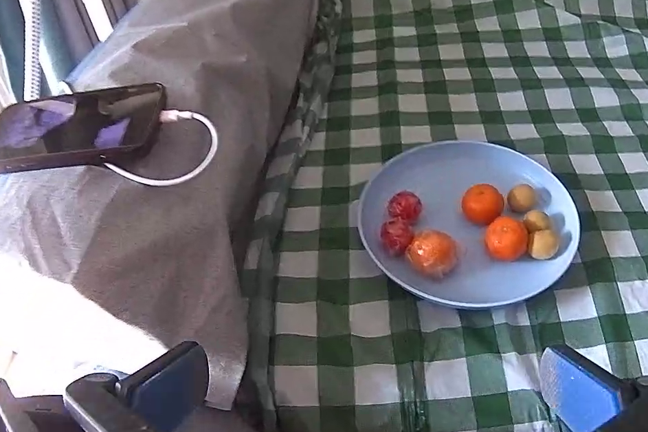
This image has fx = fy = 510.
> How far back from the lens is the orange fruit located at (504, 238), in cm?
Close to 41.5 centimetres.
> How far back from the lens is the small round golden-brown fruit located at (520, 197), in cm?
Close to 45.8 centimetres.
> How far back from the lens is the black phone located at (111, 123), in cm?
Close to 32.5 centimetres.
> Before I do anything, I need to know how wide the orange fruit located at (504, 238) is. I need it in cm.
Somewhere near 3.7 centimetres.
